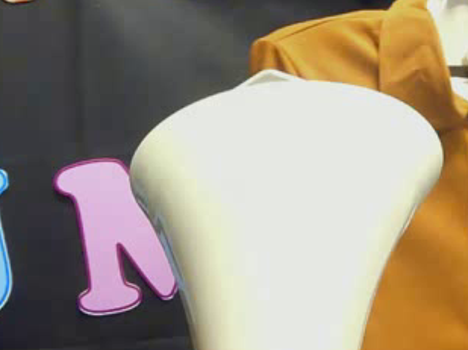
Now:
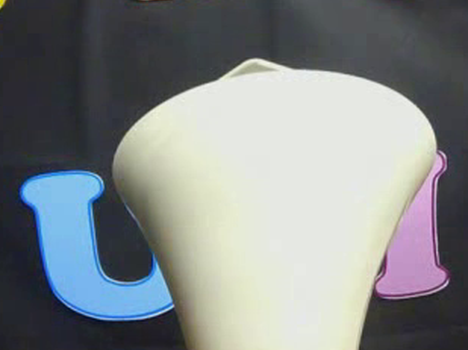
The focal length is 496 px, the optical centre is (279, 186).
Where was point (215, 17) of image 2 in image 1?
[24, 24]
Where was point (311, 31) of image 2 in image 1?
[116, 32]
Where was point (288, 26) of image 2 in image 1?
[93, 29]
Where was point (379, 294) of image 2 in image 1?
hidden
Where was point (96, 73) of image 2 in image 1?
out of view
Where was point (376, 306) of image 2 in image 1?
hidden
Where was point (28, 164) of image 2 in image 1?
out of view
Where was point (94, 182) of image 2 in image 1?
out of view
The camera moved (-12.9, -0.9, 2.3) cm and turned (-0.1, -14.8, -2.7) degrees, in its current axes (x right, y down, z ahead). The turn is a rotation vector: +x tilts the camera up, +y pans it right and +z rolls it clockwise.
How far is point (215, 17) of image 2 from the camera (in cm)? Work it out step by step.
Match in image 1: (24, 24)
Lens distortion: too large to triangulate
Depth by eye ≈ 87.2 cm
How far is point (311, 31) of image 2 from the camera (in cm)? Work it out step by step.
Match in image 1: (116, 32)
Lens distortion: too large to triangulate
Depth by eye ≈ 89.3 cm
